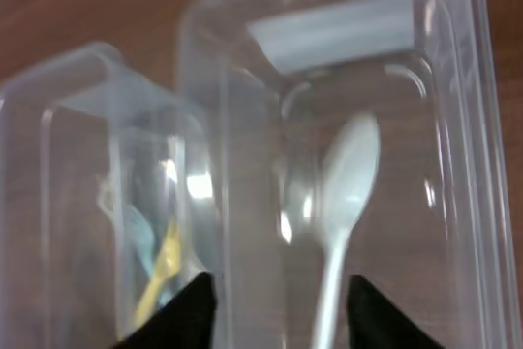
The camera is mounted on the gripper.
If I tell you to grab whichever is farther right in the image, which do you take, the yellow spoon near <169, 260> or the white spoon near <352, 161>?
The white spoon
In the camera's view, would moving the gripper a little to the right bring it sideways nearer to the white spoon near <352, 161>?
Yes
